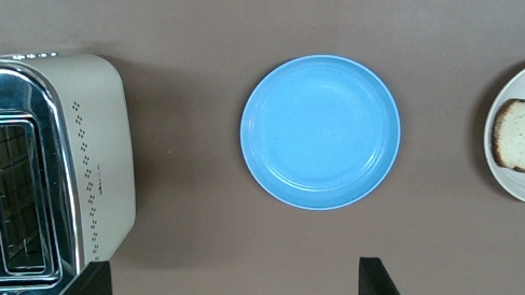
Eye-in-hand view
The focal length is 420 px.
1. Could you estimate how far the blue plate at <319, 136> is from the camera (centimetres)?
53.4 cm.
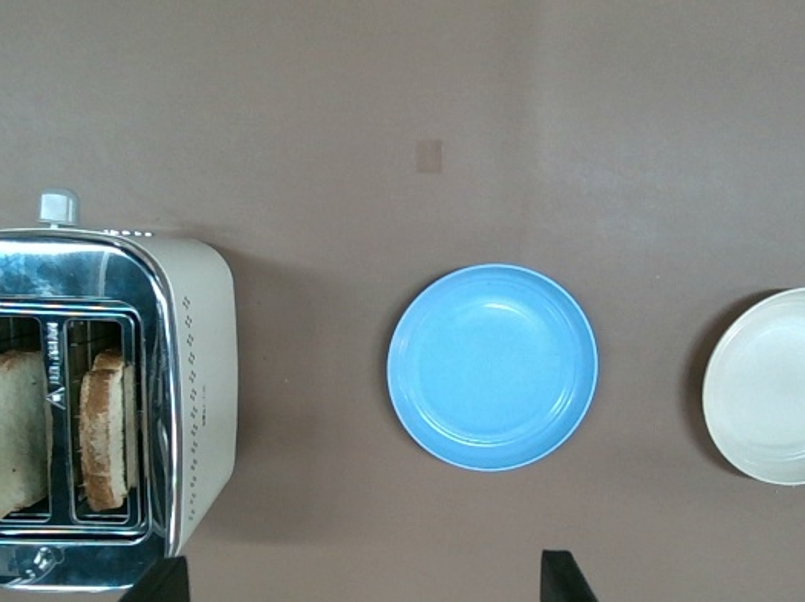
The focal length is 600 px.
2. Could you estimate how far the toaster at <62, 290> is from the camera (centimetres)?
37.1 cm.
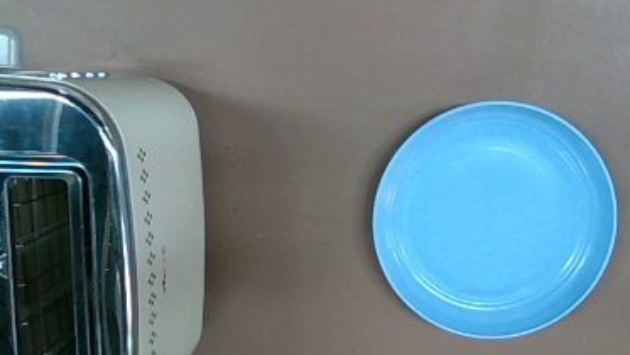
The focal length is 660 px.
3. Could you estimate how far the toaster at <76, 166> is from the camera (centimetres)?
36.6 cm.
